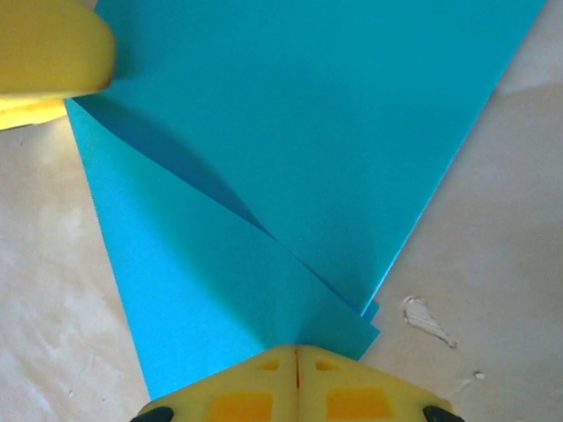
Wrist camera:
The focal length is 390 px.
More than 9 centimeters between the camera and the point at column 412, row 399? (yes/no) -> no
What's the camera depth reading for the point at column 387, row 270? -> 8.2 centimeters
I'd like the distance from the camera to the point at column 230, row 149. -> 9.6 centimeters
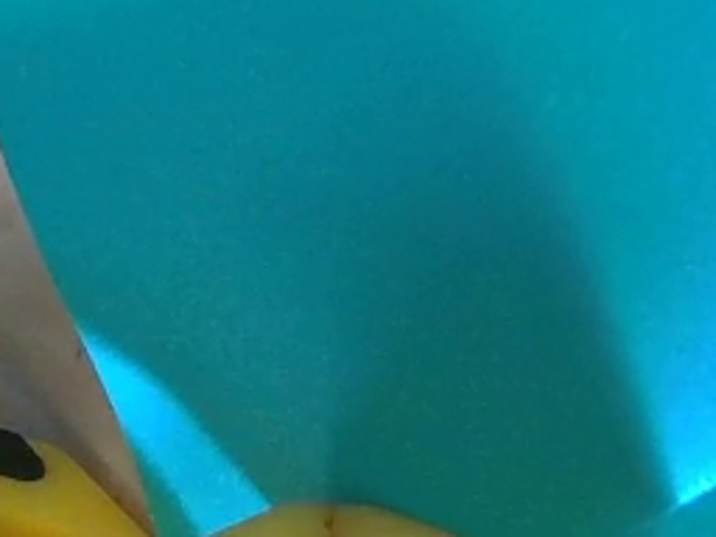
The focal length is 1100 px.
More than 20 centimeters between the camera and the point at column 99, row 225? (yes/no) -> no
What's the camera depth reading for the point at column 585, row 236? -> 6.8 centimeters
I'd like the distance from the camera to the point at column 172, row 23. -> 8.8 centimeters
